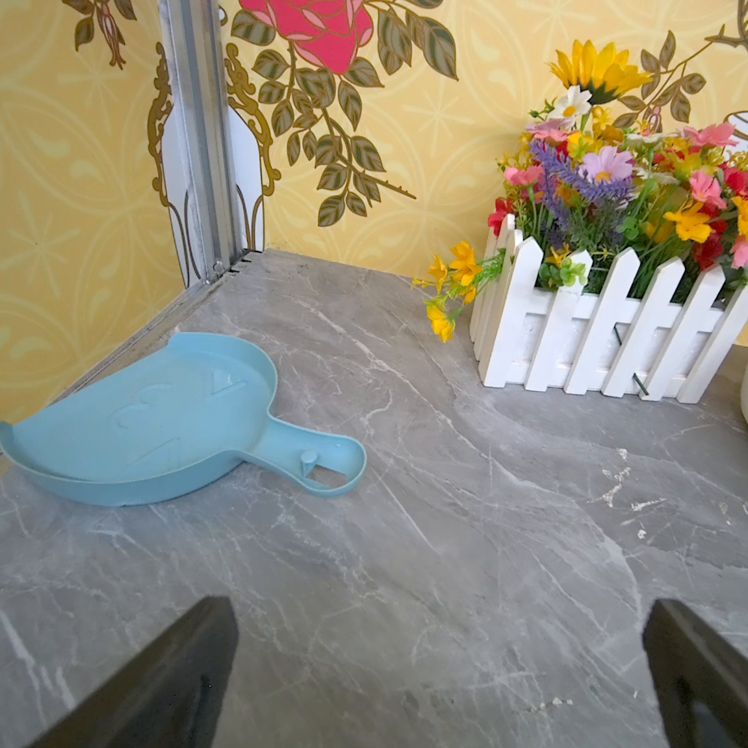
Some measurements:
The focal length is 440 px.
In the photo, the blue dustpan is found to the left of the gripper.
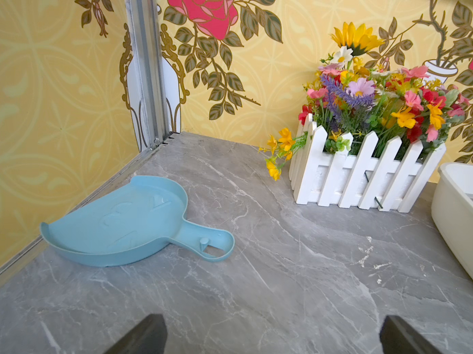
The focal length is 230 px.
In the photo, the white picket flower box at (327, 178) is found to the right of the gripper.
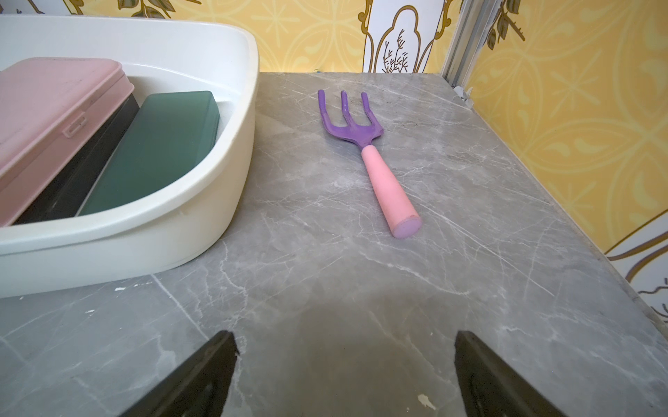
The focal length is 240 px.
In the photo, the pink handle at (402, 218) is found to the right of the gripper.
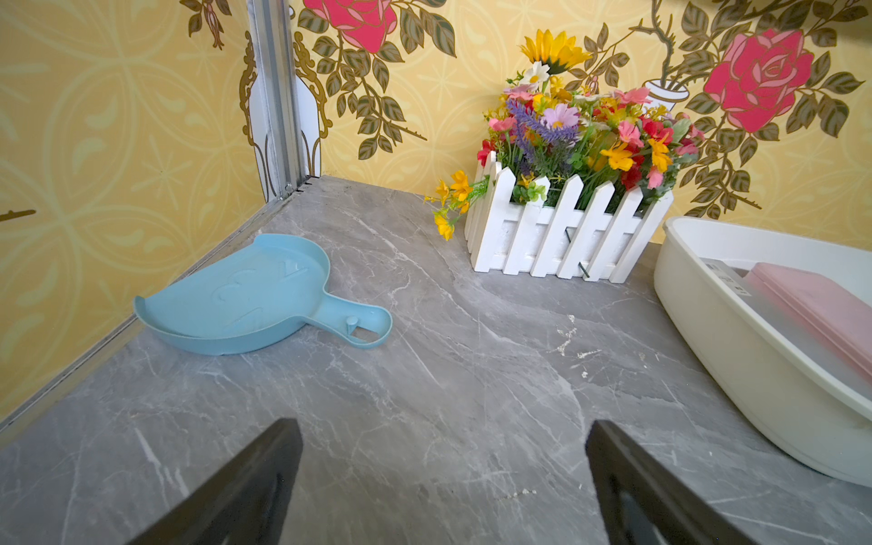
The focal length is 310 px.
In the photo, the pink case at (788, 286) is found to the right of the gripper.
